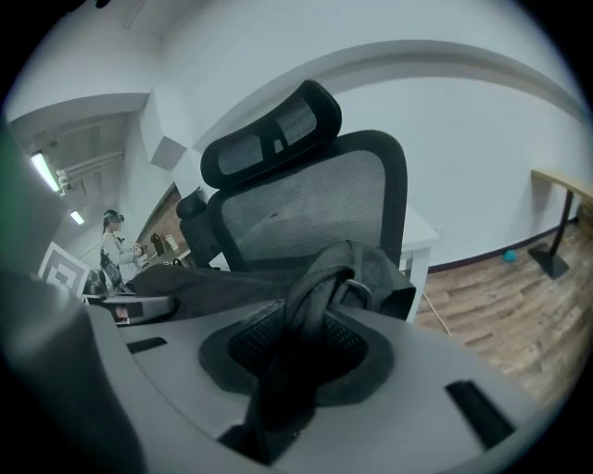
- Is the chair located at (310, 199) nearer than 25 cm to the camera or not?
A: Yes
B: No
- B
- Need depth of the spot at pixel (321, 145) from the camera.
A: 12.7 cm
B: 24.3 cm
- B
- For this image, determine the depth of the spot at pixel (319, 186).
A: 51.7 cm
B: 157.9 cm
C: 90.3 cm
D: 29.6 cm
- D
- Using depth, how far is the spot at pixel (203, 218) from the chair located at (310, 199)?
A: 181.9 cm
B: 91.9 cm
- B
